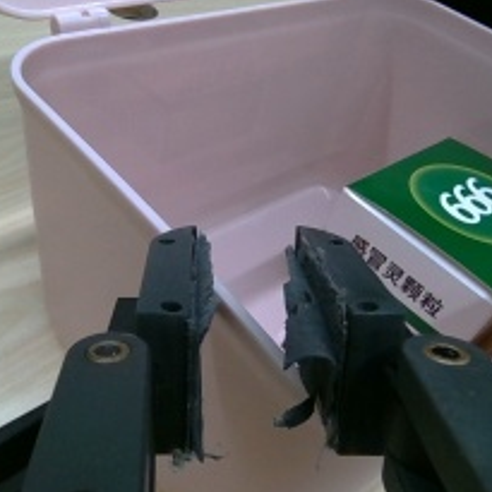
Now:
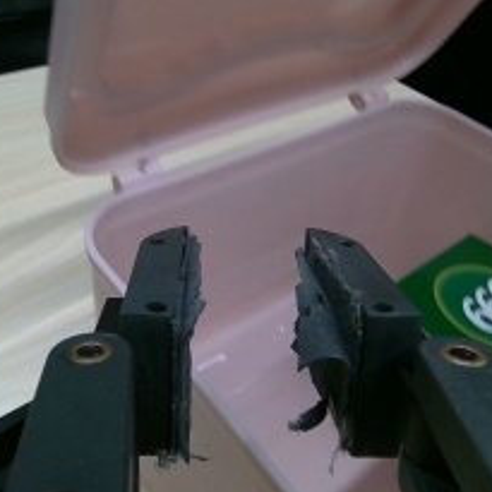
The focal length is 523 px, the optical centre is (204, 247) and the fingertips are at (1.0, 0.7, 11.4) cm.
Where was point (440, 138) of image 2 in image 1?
[420, 32]
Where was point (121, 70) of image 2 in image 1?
out of view
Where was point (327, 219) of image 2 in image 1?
[295, 117]
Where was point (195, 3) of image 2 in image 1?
out of view
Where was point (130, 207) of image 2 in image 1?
[73, 54]
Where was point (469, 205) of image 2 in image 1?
[450, 106]
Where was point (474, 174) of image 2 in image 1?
[454, 70]
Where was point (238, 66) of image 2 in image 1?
out of view
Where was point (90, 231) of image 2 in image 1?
[18, 64]
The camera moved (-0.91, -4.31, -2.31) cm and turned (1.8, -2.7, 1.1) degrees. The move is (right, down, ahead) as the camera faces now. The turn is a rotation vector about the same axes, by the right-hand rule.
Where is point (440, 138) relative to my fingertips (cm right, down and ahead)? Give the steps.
In image 1: (420, 32)
Lens distortion: small
Without the rotation = (420, 32) rotated by (-1.8, 2.7, -1.1) degrees = (442, 42)
Shift in y = 42 − 138 = -96 px
Pixels from centre = 42 − 247 = -205 px
Depth = (focal length × move down − pixels from centre × move ahead) ÷ shift = (523 × (-4.31) − (-205) × (-2.31)) ÷ (-96) = (-2254.13 − 473.55) ÷ (-96) = -2727.68 ÷ (-96) = 28.4 cm
Right of the camera ≈ 12.9 cm
Down from the camera ≈ -6.0 cm
From the fingertips = (right, down, depth) − fingertips = (12.9, -6.0, 28.4) − (1.0, 0.7, 11.4) = (11.9, -6.7, 17.0) cm
Between the fingers? no
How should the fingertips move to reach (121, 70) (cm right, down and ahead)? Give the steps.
In image 1: out of view, so can't triangulate
Estimated depth ≈ 18.2 cm
Right of the camera = (x − centre x) × depth ÷ focal length = (121 − 204) × 18.2 ÷ 523 = -2.9 cm
Down from the camera = (y − centre y) × depth ÷ focal length = (70 − 247) × 18.2 ÷ 523 = -6.2 cm
From the fingertips = (right, down, depth) − fingertips = (-2.9, -6.2, 18.2) − (1.0, 0.7, 11.4) = (-3.9, -6.9, 6.8) cm
Between the fingers? no
